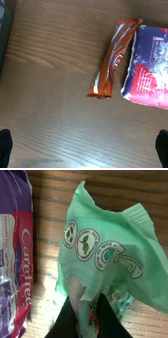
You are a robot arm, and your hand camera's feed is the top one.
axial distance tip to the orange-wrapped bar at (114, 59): 21.1 centimeters.
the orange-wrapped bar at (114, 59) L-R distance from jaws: Right 5.9 centimeters.
